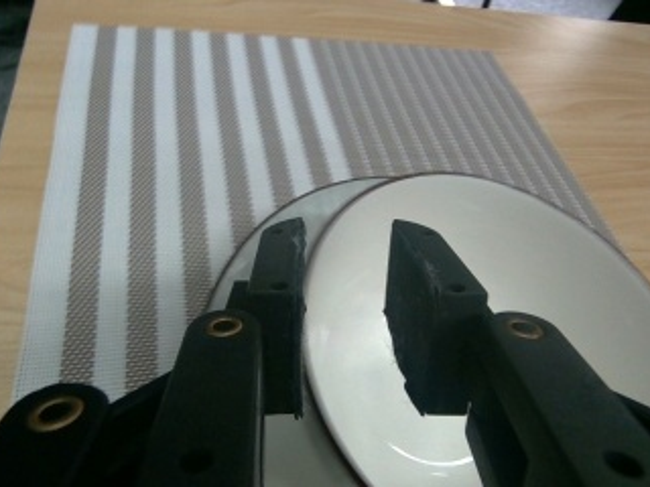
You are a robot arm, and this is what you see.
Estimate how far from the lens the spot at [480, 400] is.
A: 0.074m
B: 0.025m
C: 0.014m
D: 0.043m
A

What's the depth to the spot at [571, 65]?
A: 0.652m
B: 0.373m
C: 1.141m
B

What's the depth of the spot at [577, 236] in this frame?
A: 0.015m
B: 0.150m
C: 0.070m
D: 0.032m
B

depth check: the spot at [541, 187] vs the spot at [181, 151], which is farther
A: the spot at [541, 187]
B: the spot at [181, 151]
A

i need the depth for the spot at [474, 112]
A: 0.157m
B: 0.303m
B

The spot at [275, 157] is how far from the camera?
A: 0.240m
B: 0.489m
A

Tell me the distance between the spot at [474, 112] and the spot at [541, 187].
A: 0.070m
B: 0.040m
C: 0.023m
A

